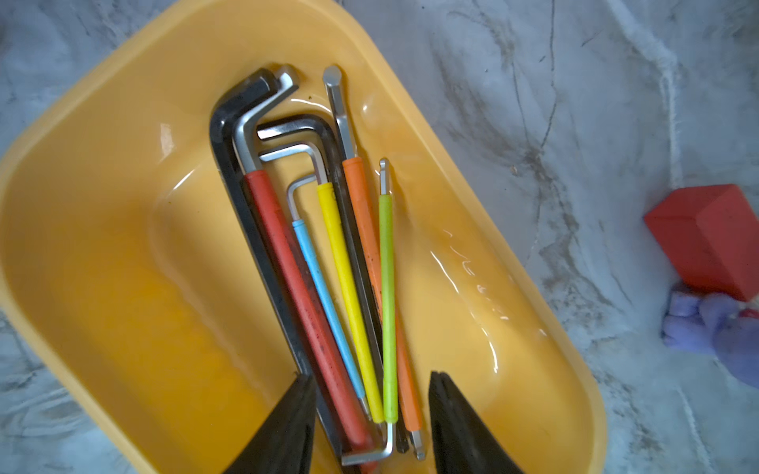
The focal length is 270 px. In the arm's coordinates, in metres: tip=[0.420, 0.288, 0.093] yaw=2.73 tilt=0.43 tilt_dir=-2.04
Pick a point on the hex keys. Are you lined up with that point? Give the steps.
Hex keys: pixel (348, 287)
Going straight down, the gripper lands at: (373, 322)
Gap right in the image ≈ -0.014 m
Gap up in the image ≈ 0.020 m
Image right, in the arm's axes = (cos(yaw), sin(yaw)) = (cos(2.73), sin(2.73)) = (-0.916, 0.400)
Image up, in the arm's axes = (-sin(yaw), cos(yaw)) = (-0.400, -0.916)
Move = gap right · image right + gap up · image up = -0.014 · (-0.916, 0.400) + 0.020 · (-0.400, -0.916) = (0.005, -0.024) m
New position = tip + move = (0.420, 0.288) + (0.005, -0.024) = (0.425, 0.264) m
Length of the move = √(0.005² + (-0.024)²) = 0.025 m
Lined up (within 0.02 m)? 0.025 ≥ 0.02, so no
